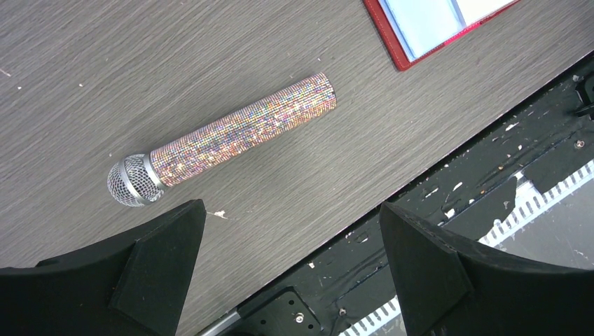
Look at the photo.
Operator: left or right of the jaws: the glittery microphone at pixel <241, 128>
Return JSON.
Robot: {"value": "left"}
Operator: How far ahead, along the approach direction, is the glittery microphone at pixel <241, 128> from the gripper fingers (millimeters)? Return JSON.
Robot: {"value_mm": 128}
